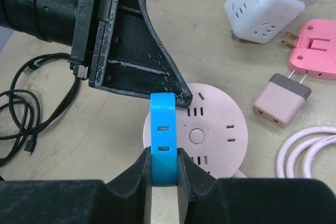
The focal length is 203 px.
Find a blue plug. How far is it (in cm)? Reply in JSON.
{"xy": [162, 135], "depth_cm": 12.4}
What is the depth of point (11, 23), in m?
0.155
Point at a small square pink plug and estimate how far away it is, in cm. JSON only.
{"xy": [281, 99], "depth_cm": 20.8}
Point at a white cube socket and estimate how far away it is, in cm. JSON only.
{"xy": [263, 14], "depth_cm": 20.8}
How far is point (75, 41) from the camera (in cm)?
14.3
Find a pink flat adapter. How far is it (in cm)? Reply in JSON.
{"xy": [323, 49], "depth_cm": 21.8}
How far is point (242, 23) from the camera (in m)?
0.224
